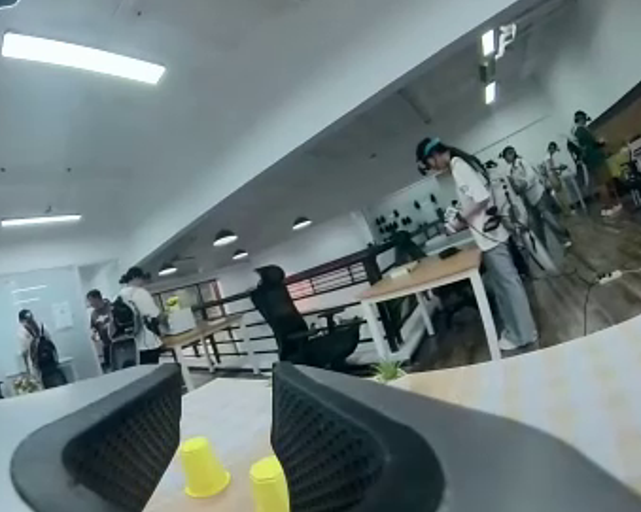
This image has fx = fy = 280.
Need depth of the surface at (275, 119) from the camera. I need it in meters. Digits only.

2.73

Based on this photo, what's the distance between the surface at (84, 89) and the surface at (104, 42) in meters? Digits only.

0.72

Using depth, how far is the surface at (405, 61) from the surface at (33, 157) in meters? Digits only.

4.70

Where along the depth axis is the surface at (137, 335), counting from the camera in meters? Digits only.

2.42

Determine whether the surface at (405, 61) or the surface at (33, 157) is closer to the camera.

surface at (405, 61)

How far away does the surface at (312, 53) sit from the point where this was shot in meters? Digits only.

2.40

what is distance of the surface at (84, 89) to the camera
I need it in meters. Digits only.

2.12

Give the 3D distance separating the surface at (137, 335) and the surface at (275, 119). I need it in meters. Digits only.

2.64

